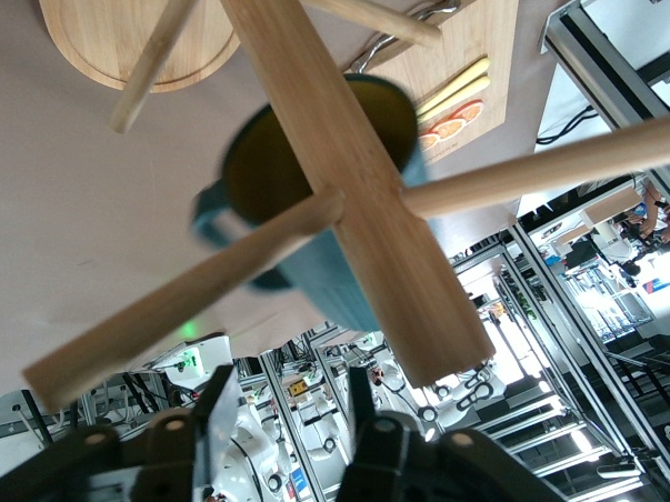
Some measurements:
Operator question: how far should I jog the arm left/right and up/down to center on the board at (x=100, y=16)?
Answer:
5.2 inches to the left and 7.9 inches up.
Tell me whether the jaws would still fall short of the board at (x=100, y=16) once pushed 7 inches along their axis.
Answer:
Nope
